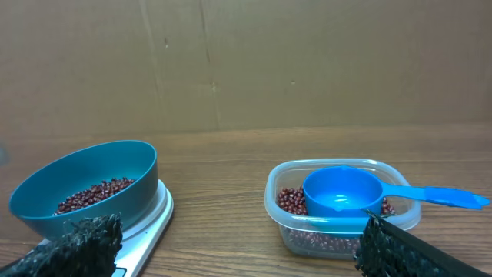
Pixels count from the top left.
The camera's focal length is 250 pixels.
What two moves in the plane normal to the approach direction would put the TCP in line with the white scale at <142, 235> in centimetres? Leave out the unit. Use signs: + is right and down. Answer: [-13, 17]
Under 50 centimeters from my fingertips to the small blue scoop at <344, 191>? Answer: yep
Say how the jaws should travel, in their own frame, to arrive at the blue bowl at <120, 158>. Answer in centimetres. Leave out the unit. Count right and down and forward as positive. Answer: [-20, 12, 27]
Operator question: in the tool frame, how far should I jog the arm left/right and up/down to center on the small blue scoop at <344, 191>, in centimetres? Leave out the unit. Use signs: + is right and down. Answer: [13, 13]
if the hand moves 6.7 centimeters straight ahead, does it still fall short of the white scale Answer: yep
